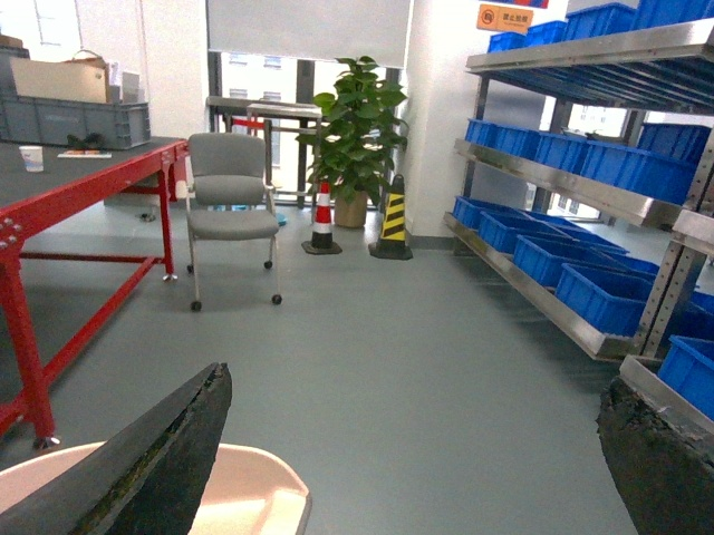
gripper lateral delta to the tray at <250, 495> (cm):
7.5 left
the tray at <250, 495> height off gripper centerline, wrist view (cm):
16.7 down
